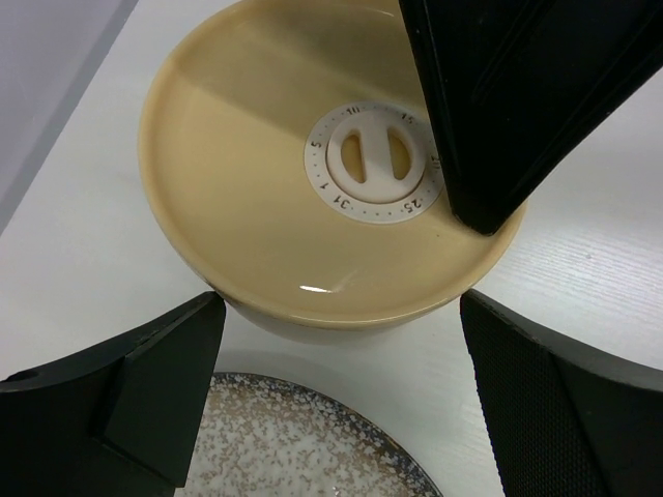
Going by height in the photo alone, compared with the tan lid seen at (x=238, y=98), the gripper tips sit lower.
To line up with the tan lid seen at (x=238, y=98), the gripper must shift left.
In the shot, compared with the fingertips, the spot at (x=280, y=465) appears lower.
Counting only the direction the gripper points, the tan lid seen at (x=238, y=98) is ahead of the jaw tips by 0.036 metres.
